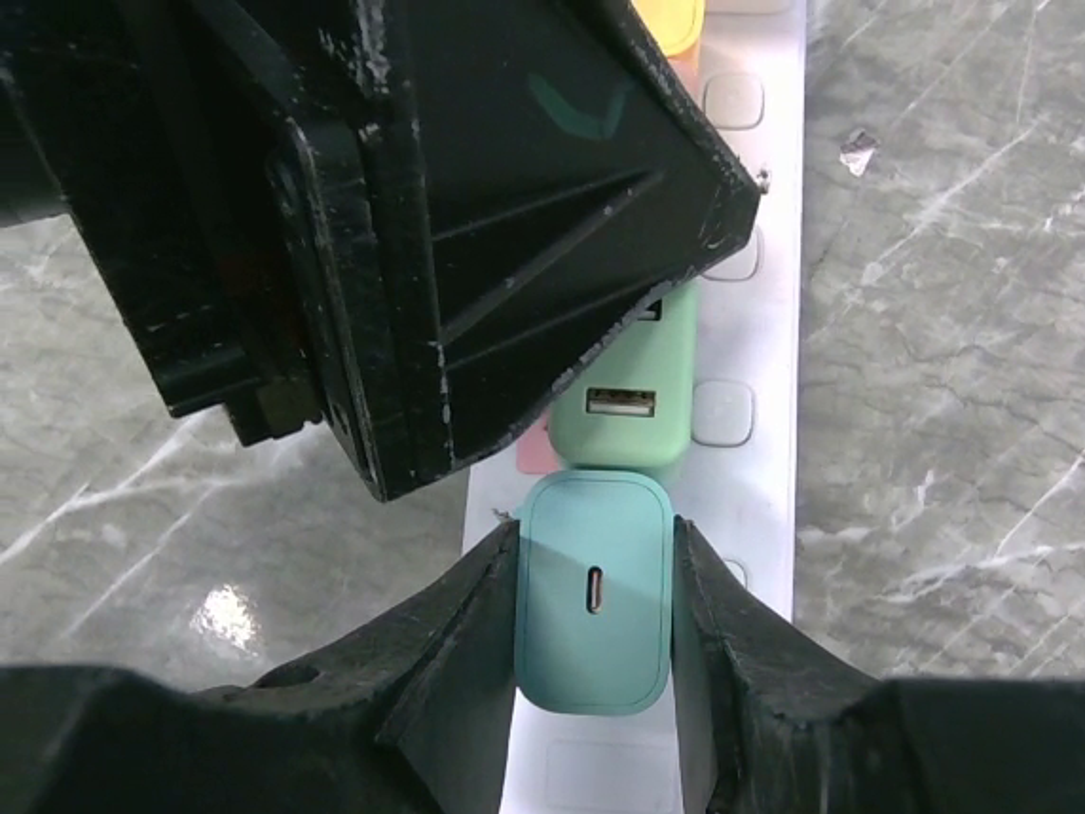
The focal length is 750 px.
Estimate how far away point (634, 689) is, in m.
0.134
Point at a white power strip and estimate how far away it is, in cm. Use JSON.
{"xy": [592, 782], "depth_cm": 16.5}
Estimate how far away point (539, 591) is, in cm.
13.6
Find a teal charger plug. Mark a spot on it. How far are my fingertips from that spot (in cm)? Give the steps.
Where the fingertips would meet: pixel (594, 544), depth ~ 14.9 cm
Teal charger plug: pixel (596, 560), depth ~ 13.6 cm
Ahead = object depth - fingertip depth = 13.6 - 14.9 = -1.3 cm
Right of the fingertips ~ 0.1 cm
Down from the fingertips ~ 0.2 cm
Distance = sqrt(ahead**2 + right**2 + down**2) = sqrt((-1.3)**2 + 0.1**2 + 0.2**2) = 1.3 cm
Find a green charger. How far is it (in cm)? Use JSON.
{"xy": [626, 412], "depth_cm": 14.1}
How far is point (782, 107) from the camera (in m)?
0.191
